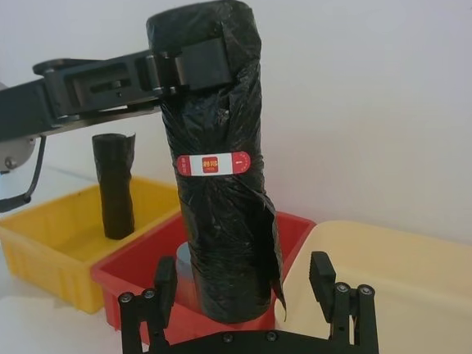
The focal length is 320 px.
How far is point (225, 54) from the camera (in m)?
0.13
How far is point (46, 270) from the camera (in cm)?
35.4
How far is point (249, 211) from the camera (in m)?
0.15
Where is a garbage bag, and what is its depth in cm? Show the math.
Pixel: (212, 124)
Edges: (175, 170), (261, 155)
Span in pixels = sqrt((261 - 175)**2 + (170 - 155)**2) = 87 px
Real span ~ 4.1 cm
Distance = focal length * real span / span in pixels = 320 * 4.1 / 87 = 15.1 cm
